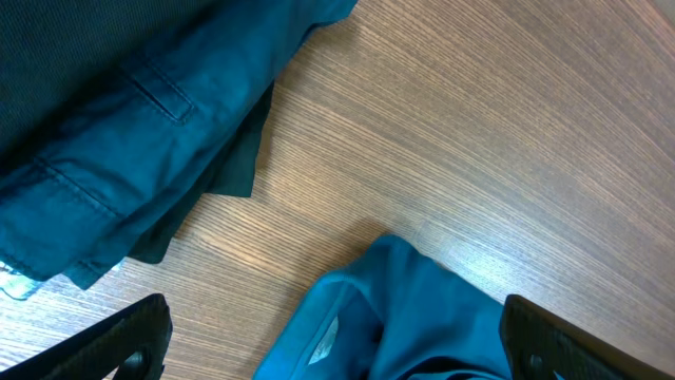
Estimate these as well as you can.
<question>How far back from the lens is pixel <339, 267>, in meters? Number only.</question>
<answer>0.287</answer>
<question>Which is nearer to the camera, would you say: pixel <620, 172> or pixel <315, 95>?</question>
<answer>pixel <315, 95></answer>
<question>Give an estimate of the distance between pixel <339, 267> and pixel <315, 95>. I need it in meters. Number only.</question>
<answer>0.140</answer>
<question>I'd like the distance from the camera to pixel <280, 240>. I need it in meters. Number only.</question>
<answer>0.270</answer>
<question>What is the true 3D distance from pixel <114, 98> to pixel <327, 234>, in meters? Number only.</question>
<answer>0.172</answer>
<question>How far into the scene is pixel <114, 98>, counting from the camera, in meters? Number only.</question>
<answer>0.164</answer>
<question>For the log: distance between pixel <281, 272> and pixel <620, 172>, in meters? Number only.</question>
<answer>0.354</answer>
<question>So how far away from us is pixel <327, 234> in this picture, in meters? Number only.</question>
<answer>0.279</answer>
